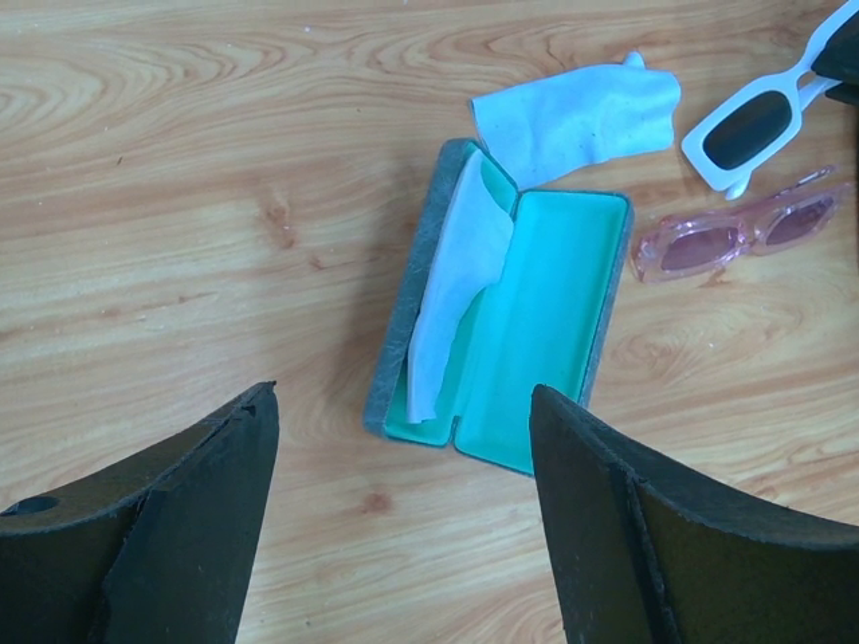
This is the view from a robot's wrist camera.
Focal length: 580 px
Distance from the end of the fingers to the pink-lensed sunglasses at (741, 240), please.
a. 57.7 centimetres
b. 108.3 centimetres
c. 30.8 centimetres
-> c. 30.8 centimetres
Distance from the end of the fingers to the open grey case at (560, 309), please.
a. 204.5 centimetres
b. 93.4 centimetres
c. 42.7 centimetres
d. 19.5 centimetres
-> d. 19.5 centimetres
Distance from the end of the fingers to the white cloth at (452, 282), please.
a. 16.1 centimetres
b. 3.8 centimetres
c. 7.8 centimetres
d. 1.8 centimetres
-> a. 16.1 centimetres
